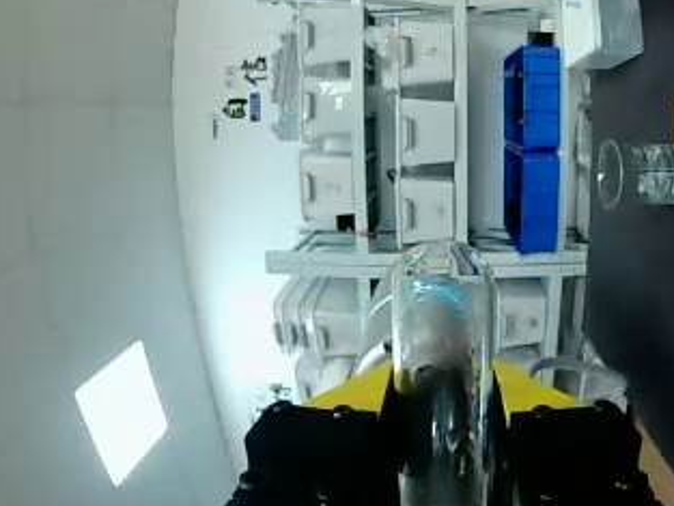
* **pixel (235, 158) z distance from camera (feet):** 8.4
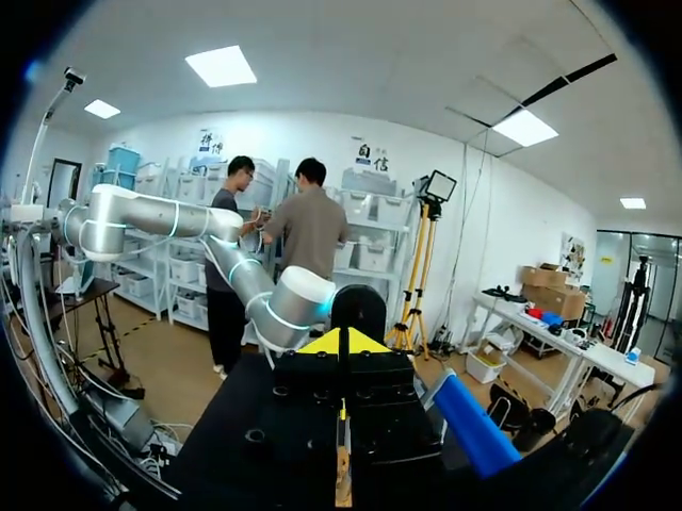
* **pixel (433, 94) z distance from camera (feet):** 5.2
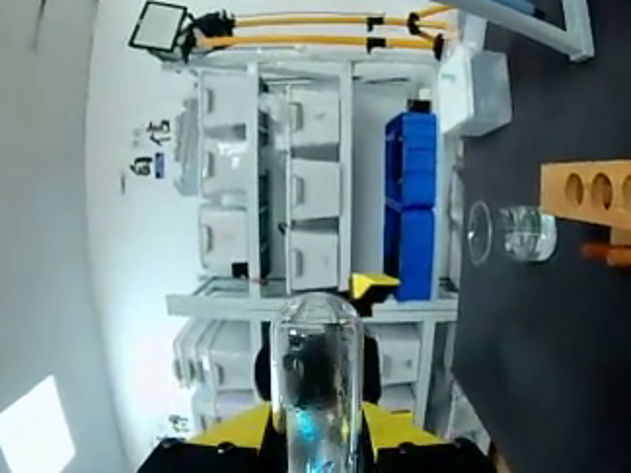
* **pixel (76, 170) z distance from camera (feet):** 7.6
